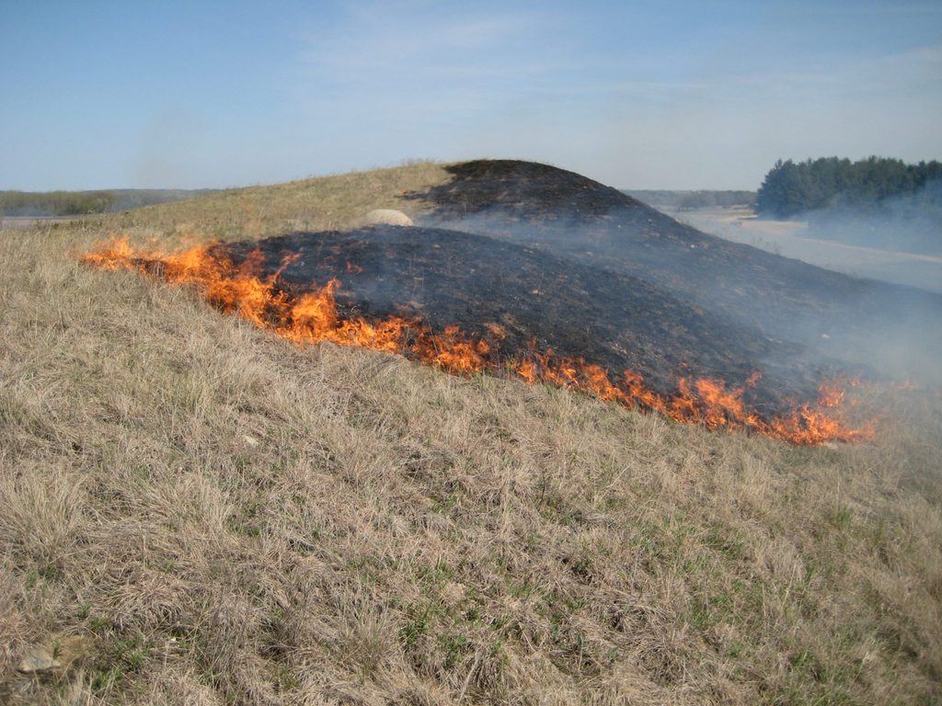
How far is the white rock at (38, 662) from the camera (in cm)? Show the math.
Edges: (16, 668), (60, 662)
Actual size ≈ 17.3 cm
Apparent size = √((60 − 16)² + (668 − 662)²) = 44 px
Focal length ≈ 610 px
Distance = focal length × actual size / apparent size = 610 × 17.3 / 44 = 239.8 cm
